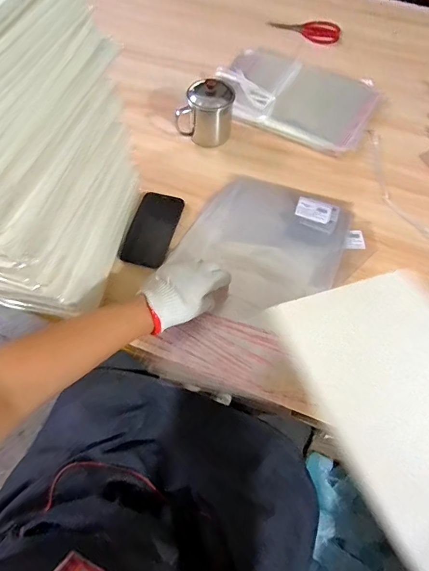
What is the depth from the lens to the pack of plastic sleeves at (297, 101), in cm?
80.2
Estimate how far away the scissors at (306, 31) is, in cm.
92.2
